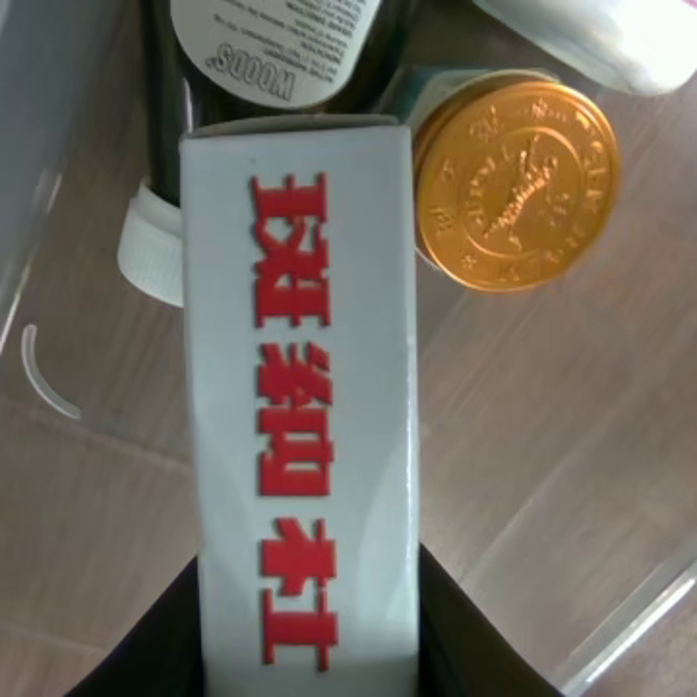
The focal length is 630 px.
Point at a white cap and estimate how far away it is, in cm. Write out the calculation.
Position in the image: (151, 239)
Opposite edges: (149, 294), (152, 191)
Span in pixels = √((152 - 149)² + (294 - 191)²) = 103 px
Actual span ≈ 2.2 cm
Distance from the camera = focal length × actual span / span in pixels = 630 × 2.2 / 103 = 13.5 cm
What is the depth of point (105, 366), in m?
0.182
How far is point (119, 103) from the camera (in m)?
0.151
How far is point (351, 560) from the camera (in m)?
0.070
